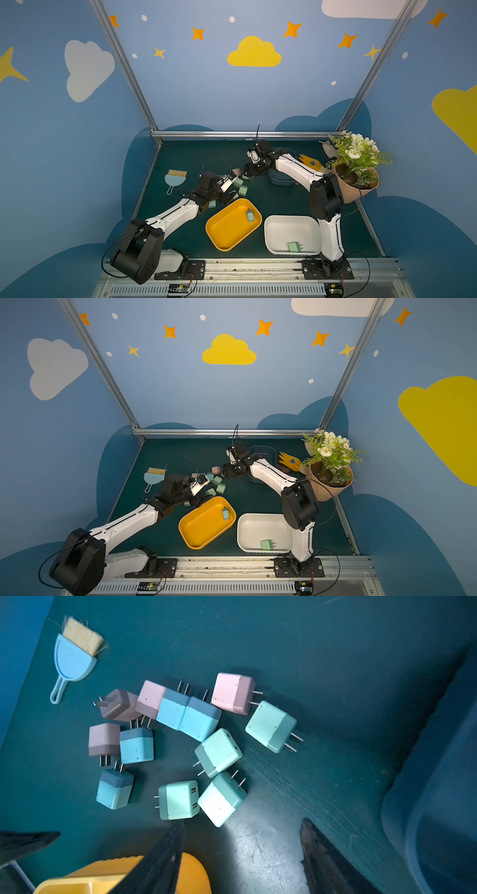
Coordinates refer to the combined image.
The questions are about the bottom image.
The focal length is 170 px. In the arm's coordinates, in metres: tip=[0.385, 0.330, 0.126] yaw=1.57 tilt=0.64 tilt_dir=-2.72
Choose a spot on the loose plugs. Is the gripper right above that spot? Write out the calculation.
Loose plugs: at (200, 720)
Spot straight below the gripper: (266, 794)
Offset right in the picture ≈ -0.077 m
Offset up in the picture ≈ 0.084 m
Picture right, in the arm's axes = (cos(yaw), sin(yaw)) = (cos(1.57), sin(1.57)) = (0.001, 1.000)
Picture up, in the arm's axes = (-sin(yaw), cos(yaw)) = (-1.000, 0.001)
Move = offset right × picture right + offset up × picture up = -0.077 × (0.001, 1.000) + 0.084 × (-1.000, 0.001) = (-0.084, -0.077) m
Target = tip + move = (0.385, 0.330) + (-0.084, -0.077) = (0.301, 0.253) m
Distance to move = √((-0.084)² + (-0.077)²) = 0.114 m
Lined up (within 0.02 m)? 0.114 ≥ 0.02, so no
